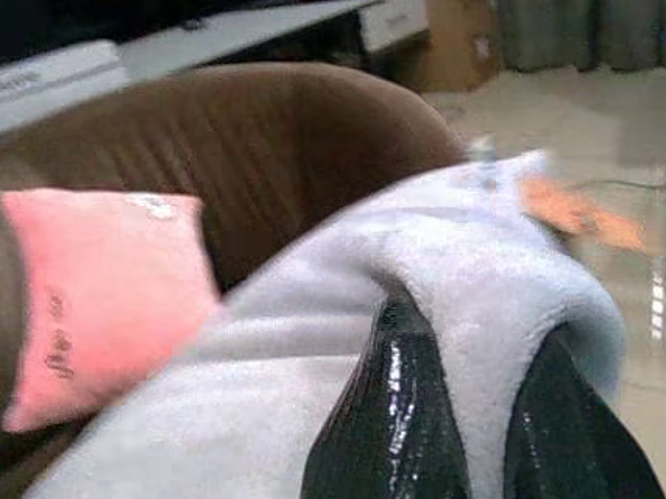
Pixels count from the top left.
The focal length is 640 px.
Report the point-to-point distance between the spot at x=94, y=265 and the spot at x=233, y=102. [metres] 0.374 m.
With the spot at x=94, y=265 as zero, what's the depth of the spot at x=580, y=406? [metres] -0.799 m.
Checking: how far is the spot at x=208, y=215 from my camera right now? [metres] 1.065 m.
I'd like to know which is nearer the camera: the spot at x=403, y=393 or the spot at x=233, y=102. The spot at x=403, y=393.
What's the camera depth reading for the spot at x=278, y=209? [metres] 1.087 m.
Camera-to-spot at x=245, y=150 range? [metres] 1.076 m.
